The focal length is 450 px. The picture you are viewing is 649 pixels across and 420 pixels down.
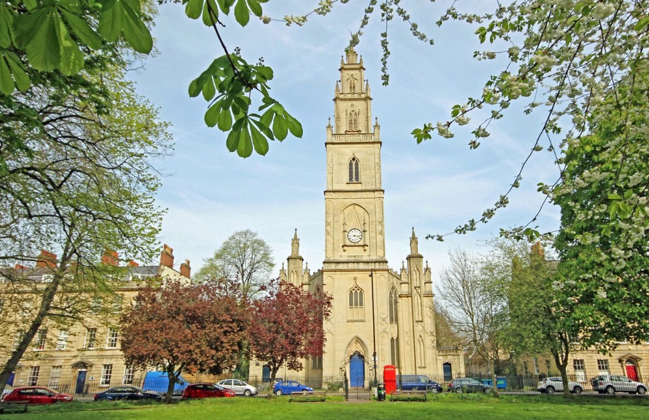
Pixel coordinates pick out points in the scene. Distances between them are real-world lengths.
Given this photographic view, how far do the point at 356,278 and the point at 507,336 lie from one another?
1648 cm

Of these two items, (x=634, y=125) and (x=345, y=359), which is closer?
(x=634, y=125)

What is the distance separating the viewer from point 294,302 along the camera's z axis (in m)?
30.1

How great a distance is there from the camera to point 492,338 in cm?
2688

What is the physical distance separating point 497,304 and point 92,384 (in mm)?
35074

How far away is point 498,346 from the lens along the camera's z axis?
90.4 ft

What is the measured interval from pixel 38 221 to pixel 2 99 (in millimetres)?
5792

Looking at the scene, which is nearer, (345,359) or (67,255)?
(67,255)

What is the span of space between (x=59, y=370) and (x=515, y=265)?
39.9m

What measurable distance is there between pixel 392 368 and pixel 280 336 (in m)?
10.9

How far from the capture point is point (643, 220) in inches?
202

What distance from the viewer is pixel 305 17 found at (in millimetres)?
4700

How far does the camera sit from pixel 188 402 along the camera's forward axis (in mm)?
24862

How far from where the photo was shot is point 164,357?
2494 centimetres

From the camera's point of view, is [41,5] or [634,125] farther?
[634,125]

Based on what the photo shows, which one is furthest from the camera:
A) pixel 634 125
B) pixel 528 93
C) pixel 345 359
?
pixel 345 359

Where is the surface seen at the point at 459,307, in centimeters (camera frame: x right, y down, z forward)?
(869, 624, 2845)

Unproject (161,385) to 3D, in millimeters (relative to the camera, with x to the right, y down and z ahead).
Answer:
(-13005, 14018, 36464)

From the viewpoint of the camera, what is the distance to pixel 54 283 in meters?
17.1

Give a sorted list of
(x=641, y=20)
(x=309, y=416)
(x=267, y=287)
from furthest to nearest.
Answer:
(x=267, y=287)
(x=309, y=416)
(x=641, y=20)

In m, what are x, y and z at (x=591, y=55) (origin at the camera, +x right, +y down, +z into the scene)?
(2.84, -1.64, 4.65)

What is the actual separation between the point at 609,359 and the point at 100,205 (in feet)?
139

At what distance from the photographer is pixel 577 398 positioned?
23.7 meters
